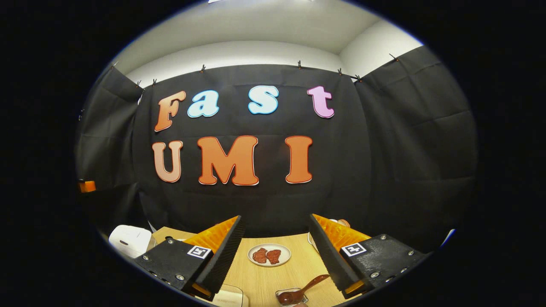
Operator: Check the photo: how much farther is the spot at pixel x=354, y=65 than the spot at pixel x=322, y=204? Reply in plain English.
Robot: The spot at pixel x=354, y=65 is farther by 0.476 meters.
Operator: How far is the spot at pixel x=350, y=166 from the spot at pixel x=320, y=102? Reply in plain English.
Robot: Looks like 0.583 meters.
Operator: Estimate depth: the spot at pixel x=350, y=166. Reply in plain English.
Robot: Roughly 0.881 meters.
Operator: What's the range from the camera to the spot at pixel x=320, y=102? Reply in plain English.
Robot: The camera is 0.911 meters from the spot at pixel x=320, y=102.
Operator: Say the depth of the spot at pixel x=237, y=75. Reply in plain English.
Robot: Somewhere near 0.841 meters.
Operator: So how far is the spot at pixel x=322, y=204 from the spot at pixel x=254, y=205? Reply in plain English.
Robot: I'd say 0.461 meters.
